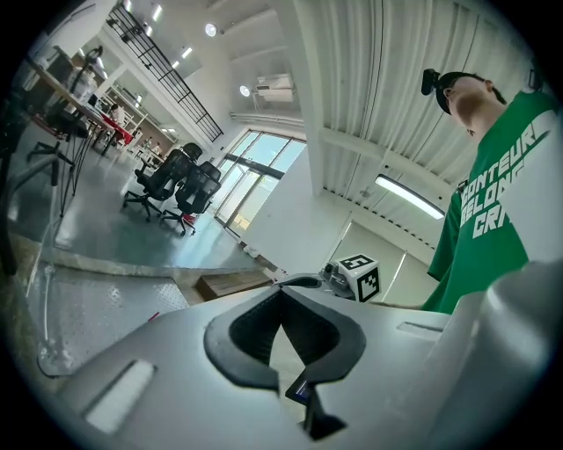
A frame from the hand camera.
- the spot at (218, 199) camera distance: 16.2 ft.
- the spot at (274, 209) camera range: 12.5 ft.
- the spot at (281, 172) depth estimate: 14.5 ft.
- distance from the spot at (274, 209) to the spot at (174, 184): 8.6 ft.
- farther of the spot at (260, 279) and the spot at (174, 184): The spot at (260, 279).
